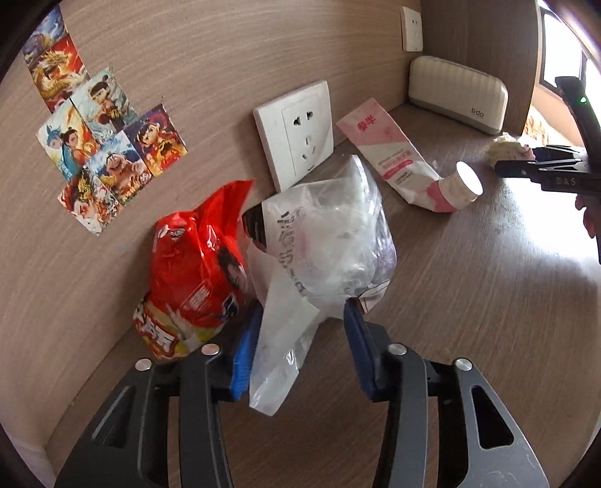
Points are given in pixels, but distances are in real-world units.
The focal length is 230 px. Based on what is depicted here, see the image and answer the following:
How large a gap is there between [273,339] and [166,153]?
0.405 feet

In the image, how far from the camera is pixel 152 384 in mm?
57

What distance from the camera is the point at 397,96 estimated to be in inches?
10.99

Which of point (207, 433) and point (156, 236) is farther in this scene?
point (156, 236)

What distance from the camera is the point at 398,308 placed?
5.14 inches

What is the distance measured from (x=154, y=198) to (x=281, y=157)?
10.5 cm

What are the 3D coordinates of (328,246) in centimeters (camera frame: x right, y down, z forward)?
(1.1, -0.2, 9.4)

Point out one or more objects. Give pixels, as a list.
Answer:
- red snack bag (195,277)
- crumpled clear plastic bag (322,233)

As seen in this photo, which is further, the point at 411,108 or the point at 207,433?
the point at 411,108

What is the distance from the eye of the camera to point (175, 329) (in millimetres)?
117

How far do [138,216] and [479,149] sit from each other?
370 mm

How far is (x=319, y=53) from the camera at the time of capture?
148 millimetres

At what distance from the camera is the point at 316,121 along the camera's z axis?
0.610 feet

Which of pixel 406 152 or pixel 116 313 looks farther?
pixel 406 152

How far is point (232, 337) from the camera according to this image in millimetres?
84

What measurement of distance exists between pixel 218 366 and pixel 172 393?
0.022 meters

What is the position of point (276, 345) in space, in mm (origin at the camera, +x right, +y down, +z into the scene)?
(-10, 40, 93)

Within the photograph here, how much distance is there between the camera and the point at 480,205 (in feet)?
0.538
